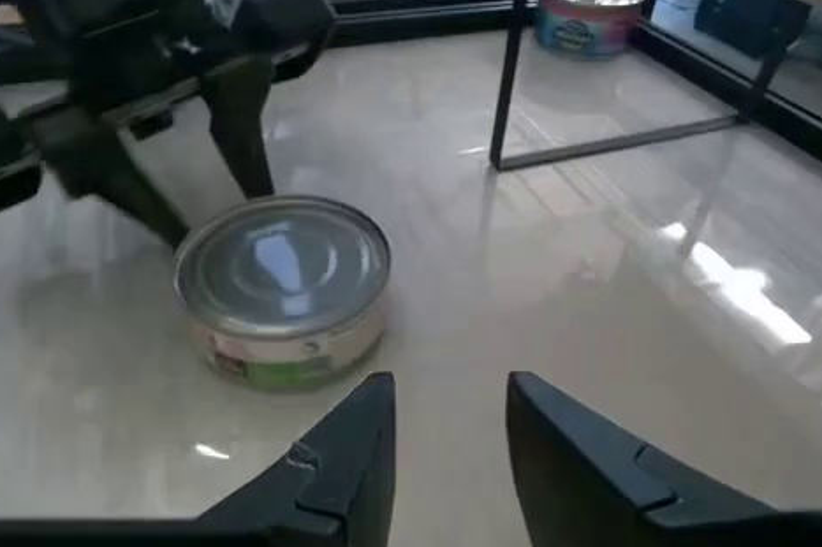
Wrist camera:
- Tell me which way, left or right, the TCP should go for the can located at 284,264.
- Left.
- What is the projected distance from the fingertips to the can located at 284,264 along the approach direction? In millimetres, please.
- Roughly 131 millimetres.
